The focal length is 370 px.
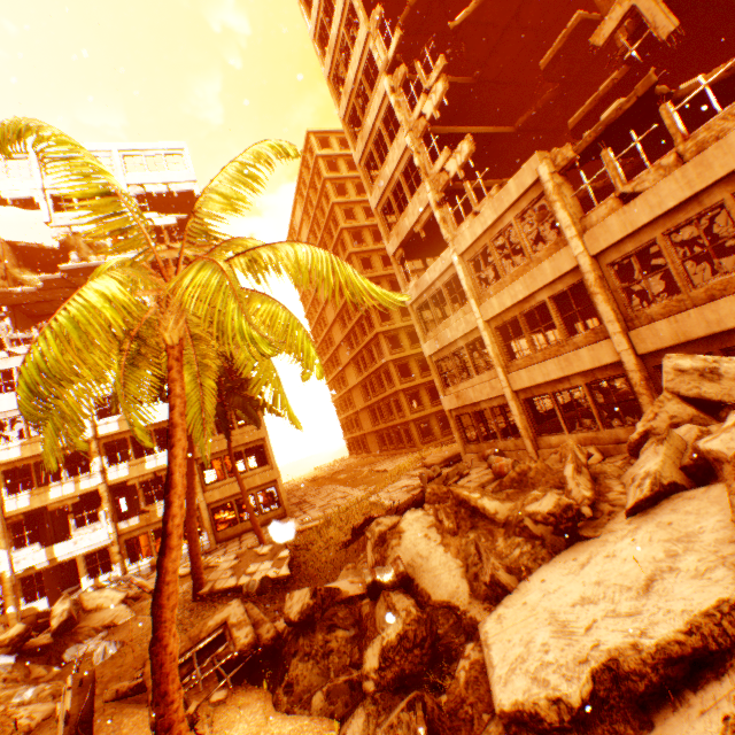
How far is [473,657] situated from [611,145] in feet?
44.9

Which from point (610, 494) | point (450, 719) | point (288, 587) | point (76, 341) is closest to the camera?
point (76, 341)

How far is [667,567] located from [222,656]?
9533mm

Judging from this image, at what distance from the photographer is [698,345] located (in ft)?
28.6

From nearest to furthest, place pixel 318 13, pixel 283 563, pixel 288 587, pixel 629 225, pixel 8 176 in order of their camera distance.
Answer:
1. pixel 629 225
2. pixel 288 587
3. pixel 283 563
4. pixel 318 13
5. pixel 8 176

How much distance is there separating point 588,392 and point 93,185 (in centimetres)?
1318

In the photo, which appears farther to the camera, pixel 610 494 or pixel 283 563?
pixel 283 563

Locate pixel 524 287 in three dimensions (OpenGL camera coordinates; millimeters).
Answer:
(5442, 2771, -12758)

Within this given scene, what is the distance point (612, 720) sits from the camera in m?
3.37

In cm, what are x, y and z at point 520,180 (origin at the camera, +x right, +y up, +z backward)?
(494, 601, -1184)

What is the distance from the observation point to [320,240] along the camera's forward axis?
45.8m

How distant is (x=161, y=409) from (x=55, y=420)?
72.2 feet

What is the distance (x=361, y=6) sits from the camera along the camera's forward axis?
17750mm

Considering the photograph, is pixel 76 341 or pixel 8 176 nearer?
pixel 76 341

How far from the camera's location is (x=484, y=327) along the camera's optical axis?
15.0 meters

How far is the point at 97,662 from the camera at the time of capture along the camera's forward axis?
10.0 m

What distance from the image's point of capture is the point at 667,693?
3314 millimetres

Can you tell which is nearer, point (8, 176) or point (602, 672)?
point (602, 672)

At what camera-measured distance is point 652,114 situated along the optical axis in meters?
10.3

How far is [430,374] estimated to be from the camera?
38.0 meters

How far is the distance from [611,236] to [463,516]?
822cm

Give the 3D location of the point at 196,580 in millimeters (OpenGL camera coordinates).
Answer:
(-6200, -7744, -13359)

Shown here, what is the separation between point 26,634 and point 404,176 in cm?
2288
